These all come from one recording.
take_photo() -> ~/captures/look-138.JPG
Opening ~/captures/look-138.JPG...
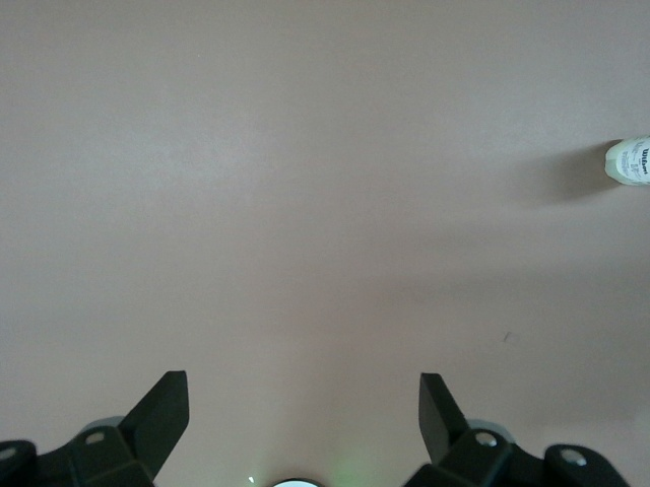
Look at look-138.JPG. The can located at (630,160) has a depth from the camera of 54.0 centimetres.
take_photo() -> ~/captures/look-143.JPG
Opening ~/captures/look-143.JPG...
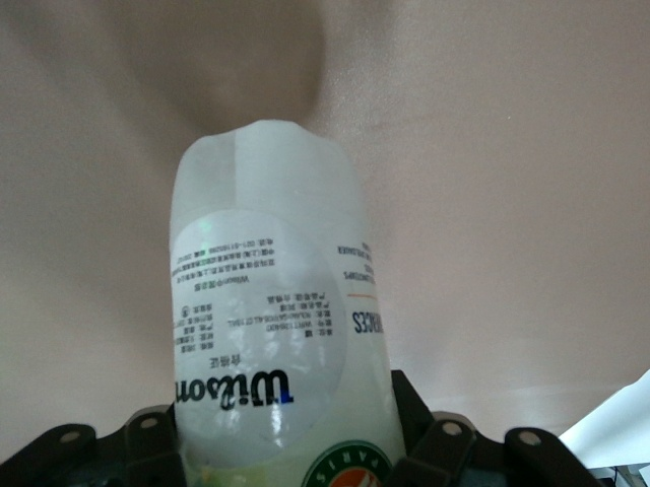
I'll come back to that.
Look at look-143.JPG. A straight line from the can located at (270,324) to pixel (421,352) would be 32.3 centimetres long.
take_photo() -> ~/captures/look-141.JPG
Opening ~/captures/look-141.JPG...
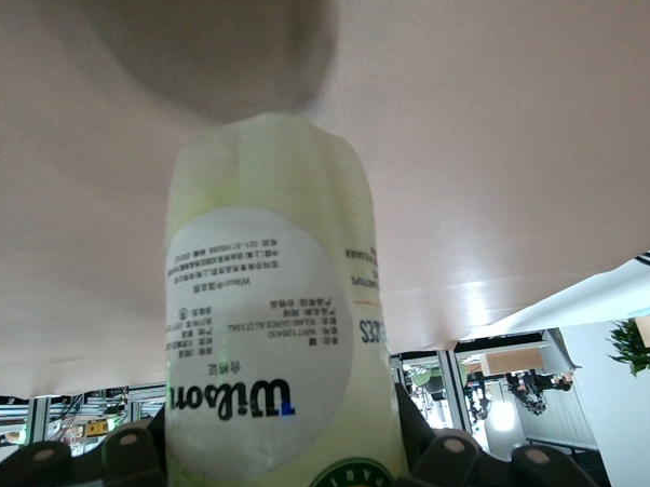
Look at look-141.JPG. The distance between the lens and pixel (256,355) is 10.6 centimetres.
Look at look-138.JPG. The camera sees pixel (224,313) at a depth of 66.1 centimetres.
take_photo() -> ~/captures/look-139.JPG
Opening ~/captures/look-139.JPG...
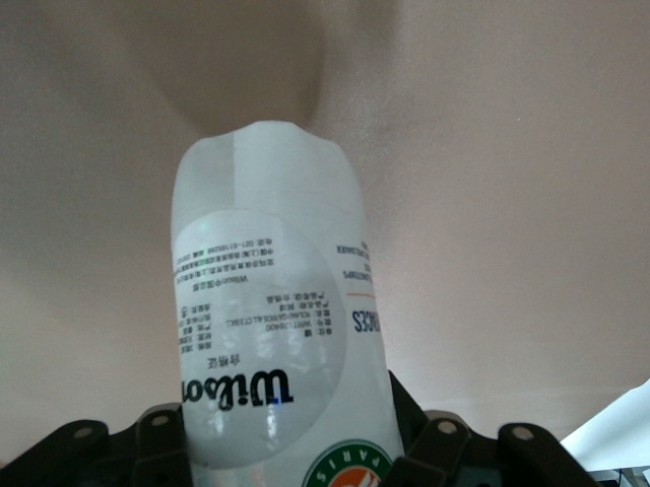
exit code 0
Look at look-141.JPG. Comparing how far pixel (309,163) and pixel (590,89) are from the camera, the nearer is pixel (309,163).
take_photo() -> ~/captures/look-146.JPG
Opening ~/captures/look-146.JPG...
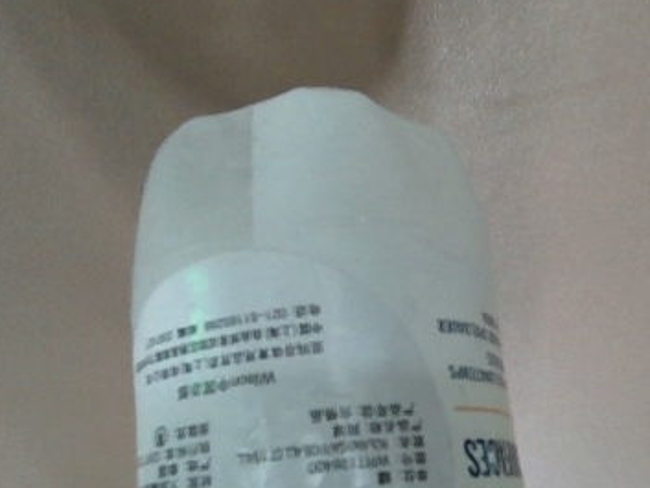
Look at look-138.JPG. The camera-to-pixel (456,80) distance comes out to 61.1 centimetres.
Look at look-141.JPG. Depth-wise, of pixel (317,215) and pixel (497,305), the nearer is pixel (317,215).
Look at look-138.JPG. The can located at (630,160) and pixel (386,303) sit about 40.4 centimetres from each other.
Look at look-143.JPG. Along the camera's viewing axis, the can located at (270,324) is 10.7 centimetres out.
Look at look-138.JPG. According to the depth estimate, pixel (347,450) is 70.4 centimetres from the camera.
